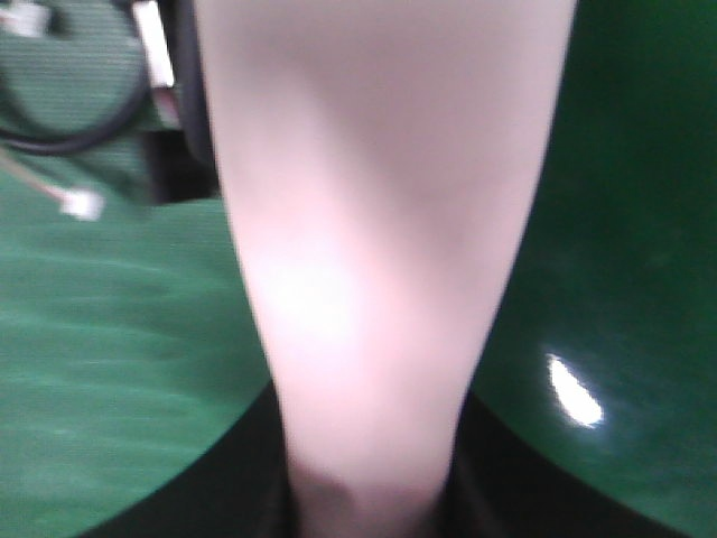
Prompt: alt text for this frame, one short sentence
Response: Blurry close-up of a pale tapered shape over a shiny green surface, with a black cable at the upper left.

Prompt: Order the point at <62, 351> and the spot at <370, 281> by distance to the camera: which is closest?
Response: The spot at <370, 281>.

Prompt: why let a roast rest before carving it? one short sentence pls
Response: Resting helps the meat hold on to its juices when it's cut.

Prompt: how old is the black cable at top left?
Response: Can't tell from the photo.

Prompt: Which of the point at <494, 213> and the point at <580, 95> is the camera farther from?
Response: The point at <580, 95>.

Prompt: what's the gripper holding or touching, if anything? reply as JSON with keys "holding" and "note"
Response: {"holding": "unclear", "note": "A pale, tapered shape narrows down between dark parts at the bottom edge, but it could be held or be part of the gripper itself."}

